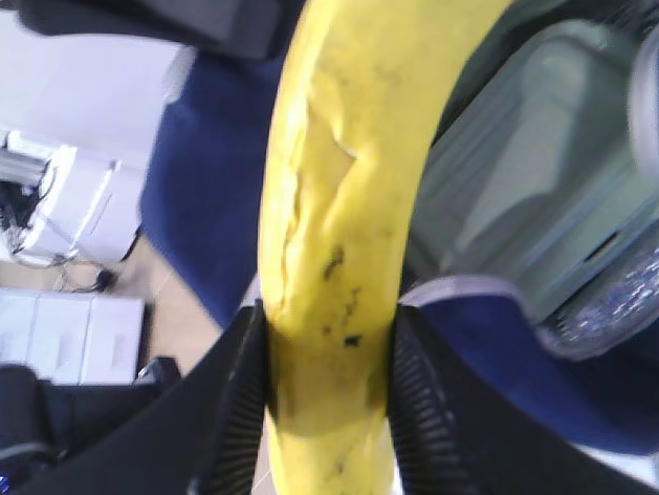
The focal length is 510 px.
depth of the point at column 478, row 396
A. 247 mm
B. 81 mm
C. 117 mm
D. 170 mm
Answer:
B
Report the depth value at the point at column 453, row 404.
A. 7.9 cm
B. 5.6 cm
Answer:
A
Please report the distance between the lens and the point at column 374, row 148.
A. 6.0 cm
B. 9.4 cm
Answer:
B
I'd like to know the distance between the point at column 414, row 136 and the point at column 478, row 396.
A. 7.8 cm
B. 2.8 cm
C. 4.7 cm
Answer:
C
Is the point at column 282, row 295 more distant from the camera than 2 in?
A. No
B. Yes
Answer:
B
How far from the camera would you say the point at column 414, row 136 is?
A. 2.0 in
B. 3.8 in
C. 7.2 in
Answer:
B
